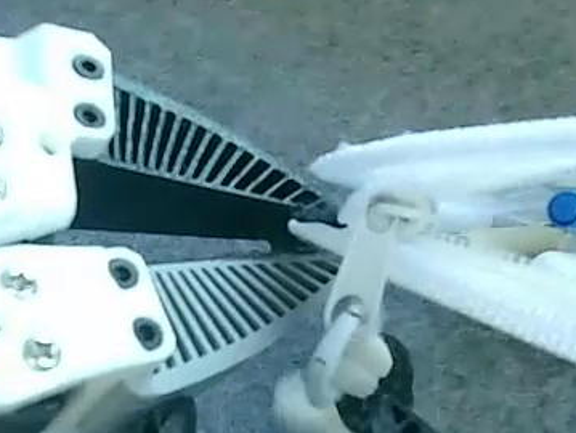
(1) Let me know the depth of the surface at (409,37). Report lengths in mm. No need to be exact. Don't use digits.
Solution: Four hundred one millimetres.
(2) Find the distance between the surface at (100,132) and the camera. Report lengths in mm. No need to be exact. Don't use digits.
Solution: One hundred forty-four millimetres.
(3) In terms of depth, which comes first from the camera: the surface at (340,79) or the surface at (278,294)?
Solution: The surface at (278,294).
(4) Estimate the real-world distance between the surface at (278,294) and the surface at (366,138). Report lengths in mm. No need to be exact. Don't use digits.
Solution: Two hundred three millimetres.
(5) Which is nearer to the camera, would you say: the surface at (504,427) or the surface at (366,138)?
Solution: The surface at (504,427).
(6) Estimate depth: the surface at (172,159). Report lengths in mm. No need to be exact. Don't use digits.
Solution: One hundred sixty-two millimetres.
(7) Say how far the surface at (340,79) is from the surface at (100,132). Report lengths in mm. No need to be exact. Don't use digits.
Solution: Two hundred fifty-seven millimetres.
